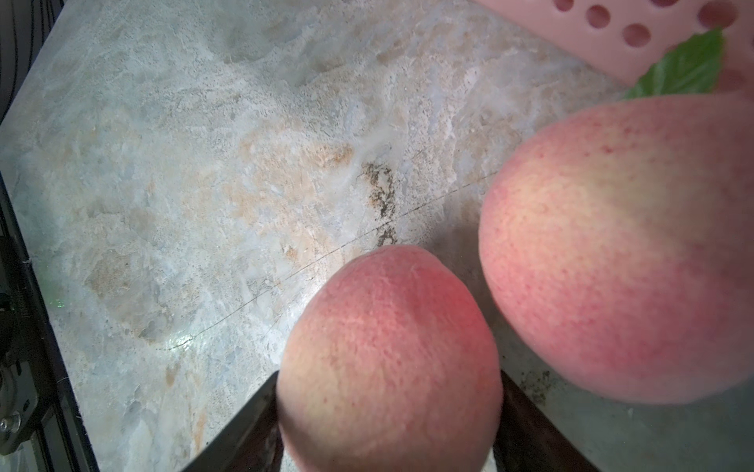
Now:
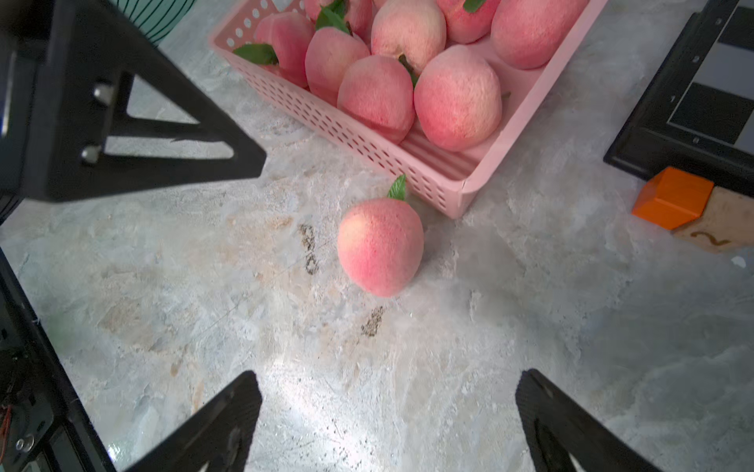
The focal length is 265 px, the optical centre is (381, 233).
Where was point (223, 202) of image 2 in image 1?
[236, 113]
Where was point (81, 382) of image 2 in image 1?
[70, 357]
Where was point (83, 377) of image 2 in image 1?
[71, 350]
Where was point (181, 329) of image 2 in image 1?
[178, 315]
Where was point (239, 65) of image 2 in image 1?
out of view
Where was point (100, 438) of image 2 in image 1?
[89, 439]
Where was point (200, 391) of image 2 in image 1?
[203, 422]
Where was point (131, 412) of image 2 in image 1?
[121, 419]
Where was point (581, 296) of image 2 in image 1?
out of view
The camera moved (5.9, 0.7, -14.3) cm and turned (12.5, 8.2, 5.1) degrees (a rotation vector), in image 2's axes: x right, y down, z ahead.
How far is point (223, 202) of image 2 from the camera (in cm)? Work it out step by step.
Same point in image 1: (236, 113)
Lens distortion: small, but non-square pixels can throw off triangulation
Depth ≈ 33.1 cm
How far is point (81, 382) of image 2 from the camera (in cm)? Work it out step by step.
Same point in image 1: (70, 357)
Lens distortion: small, but non-square pixels can throw off triangulation
Depth ≈ 30.0 cm
